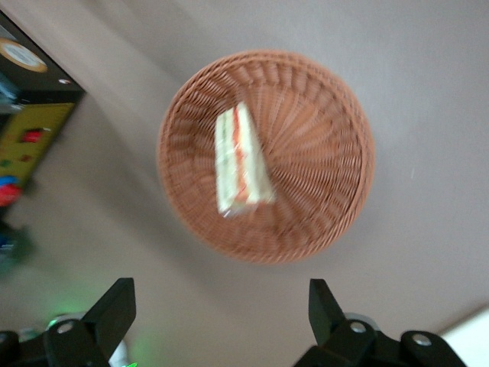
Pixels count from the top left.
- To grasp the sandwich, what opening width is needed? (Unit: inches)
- Approx. 2.5 inches.
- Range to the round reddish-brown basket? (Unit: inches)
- Approx. 15.2 inches.
